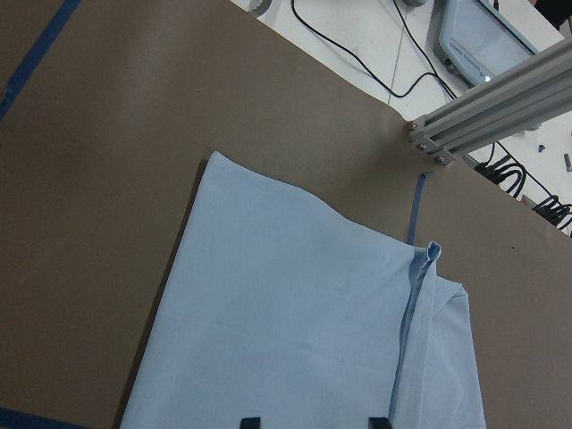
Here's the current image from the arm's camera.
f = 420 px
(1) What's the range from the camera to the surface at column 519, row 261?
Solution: About 57.2 centimetres.
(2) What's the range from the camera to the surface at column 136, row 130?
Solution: About 34.1 centimetres.
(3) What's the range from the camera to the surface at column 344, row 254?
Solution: About 42.0 centimetres.
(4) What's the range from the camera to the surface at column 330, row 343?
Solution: About 38.6 centimetres.
